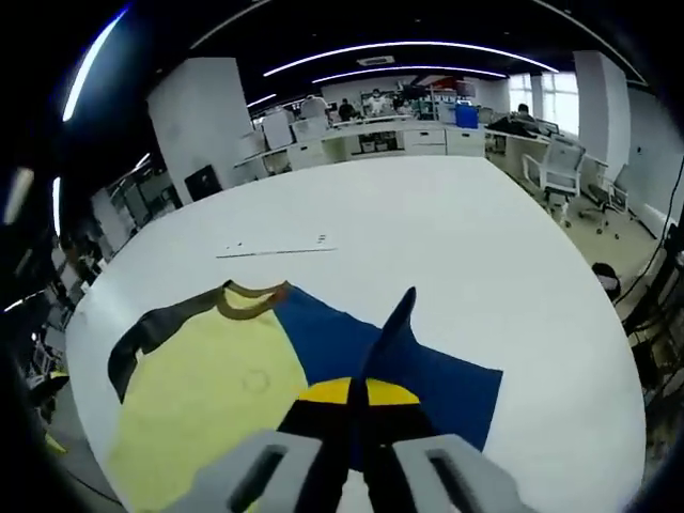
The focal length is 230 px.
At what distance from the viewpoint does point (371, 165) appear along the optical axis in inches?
29.88

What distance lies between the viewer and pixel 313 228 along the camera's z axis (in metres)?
0.450

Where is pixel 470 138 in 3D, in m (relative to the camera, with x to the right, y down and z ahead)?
(1.090, -1.255, 1.595)

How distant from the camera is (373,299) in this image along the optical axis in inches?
10.97

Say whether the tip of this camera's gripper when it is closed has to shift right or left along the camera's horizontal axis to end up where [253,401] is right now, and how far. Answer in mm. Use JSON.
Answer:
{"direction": "left", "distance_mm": 112}

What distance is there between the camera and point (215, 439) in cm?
15.5

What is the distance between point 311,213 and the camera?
512 millimetres

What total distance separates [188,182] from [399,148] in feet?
12.375

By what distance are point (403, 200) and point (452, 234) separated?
171 millimetres

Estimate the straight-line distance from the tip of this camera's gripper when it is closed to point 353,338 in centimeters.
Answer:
10.4

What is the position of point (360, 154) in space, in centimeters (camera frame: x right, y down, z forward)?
(15.9, -236.9, 400.9)

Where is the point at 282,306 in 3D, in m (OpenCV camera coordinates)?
(-0.092, 0.042, 0.286)

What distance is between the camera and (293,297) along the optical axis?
29.4 cm

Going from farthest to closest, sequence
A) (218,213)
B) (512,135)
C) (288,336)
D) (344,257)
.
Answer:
(512,135), (218,213), (344,257), (288,336)

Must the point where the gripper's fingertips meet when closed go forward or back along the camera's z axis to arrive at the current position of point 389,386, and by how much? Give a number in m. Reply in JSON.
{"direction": "back", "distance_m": 0.030}

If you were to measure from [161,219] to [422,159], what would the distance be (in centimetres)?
161.3

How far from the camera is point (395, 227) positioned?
39.8cm

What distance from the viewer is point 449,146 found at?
1.695 meters

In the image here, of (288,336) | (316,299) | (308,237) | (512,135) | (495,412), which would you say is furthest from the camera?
(512,135)

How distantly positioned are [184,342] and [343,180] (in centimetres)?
61.2

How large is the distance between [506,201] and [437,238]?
254mm

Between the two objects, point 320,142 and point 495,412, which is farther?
point 320,142

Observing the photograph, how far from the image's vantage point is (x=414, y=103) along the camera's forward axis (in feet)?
13.171

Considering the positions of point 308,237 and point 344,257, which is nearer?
point 344,257

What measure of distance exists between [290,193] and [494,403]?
28.18 inches

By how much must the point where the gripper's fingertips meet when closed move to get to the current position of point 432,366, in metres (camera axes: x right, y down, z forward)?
(0.062, 0.030, 0.059)
